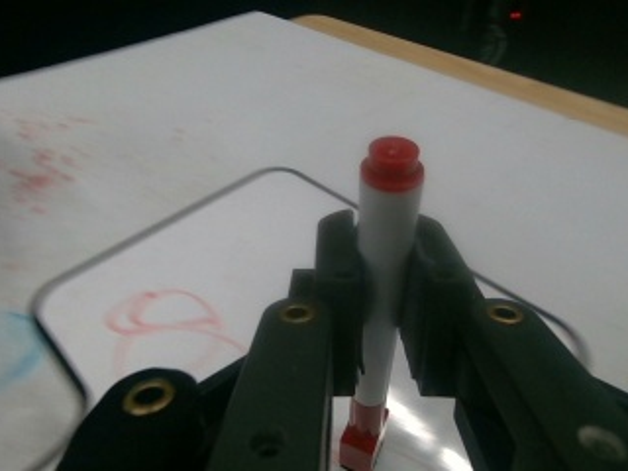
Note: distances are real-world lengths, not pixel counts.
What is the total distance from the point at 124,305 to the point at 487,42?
1.858 meters

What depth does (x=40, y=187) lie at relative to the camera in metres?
0.276

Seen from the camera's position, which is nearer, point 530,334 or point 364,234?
point 530,334

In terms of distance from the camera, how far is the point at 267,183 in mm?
269

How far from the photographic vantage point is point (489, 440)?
0.063 m

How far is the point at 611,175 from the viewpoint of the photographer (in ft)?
0.892

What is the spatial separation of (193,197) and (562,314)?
212 millimetres

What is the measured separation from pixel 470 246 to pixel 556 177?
9.8 cm

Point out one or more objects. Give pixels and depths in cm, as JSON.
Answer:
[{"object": "red marker", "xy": [381, 285], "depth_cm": 8.8}]

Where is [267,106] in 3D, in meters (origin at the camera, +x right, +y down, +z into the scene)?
(-0.037, -0.105, 0.350)

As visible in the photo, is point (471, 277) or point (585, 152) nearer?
point (471, 277)

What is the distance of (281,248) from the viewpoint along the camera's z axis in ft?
0.744

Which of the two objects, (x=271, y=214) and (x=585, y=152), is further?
(x=585, y=152)

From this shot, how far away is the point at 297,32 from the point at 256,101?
171mm

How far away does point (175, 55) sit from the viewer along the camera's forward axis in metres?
0.432

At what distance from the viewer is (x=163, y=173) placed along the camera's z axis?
0.932 feet

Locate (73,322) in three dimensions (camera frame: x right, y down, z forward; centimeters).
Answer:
(-10.6, 3.9, 19.5)

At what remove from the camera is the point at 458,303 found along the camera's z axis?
7.3 cm
